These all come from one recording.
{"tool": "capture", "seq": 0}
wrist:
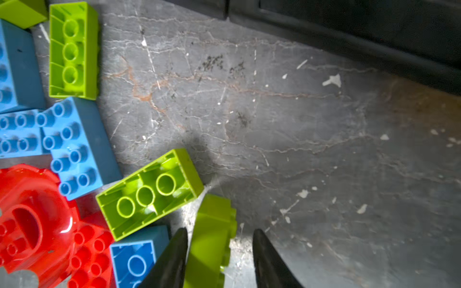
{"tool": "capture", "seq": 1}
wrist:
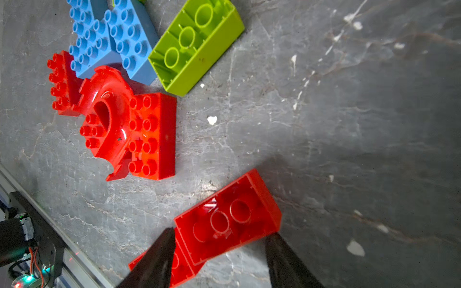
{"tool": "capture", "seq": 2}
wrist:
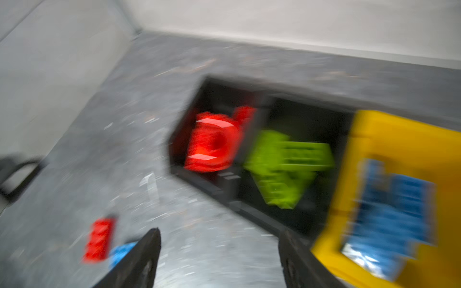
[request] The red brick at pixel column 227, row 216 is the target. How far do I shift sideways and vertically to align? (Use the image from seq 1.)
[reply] 0.2 inches right / 0.4 inches up
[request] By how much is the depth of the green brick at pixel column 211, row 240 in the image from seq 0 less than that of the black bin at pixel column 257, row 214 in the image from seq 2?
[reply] 5.5 inches
